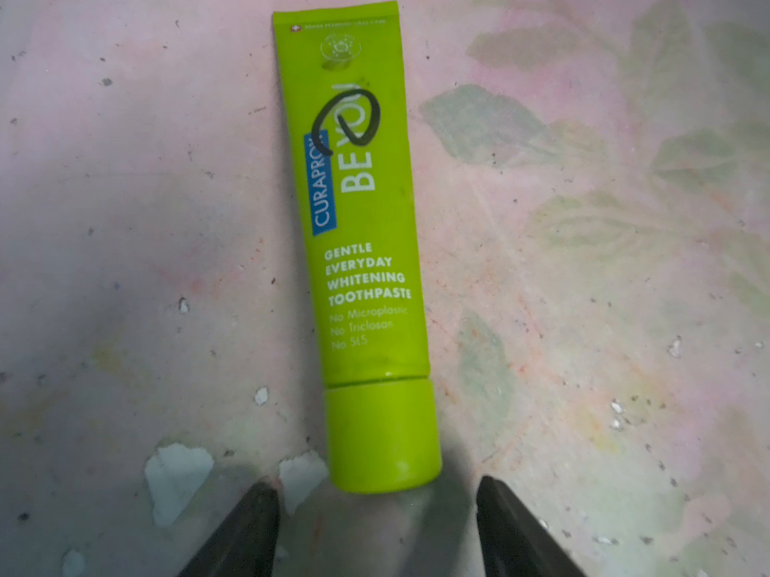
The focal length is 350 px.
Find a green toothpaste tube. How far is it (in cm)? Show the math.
Position in the image: (358, 238)
Edges: (335, 8), (383, 492)
Span in the image = sqrt((383 - 335)**2 + (492 - 8)**2) = 486 px
Physical span ~ 13.2 cm
Depth = focal length * physical span / span in the image = 350 * 13.2 / 486 = 9.5 cm
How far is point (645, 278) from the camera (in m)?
0.118
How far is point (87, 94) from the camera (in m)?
0.115
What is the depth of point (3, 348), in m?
0.098
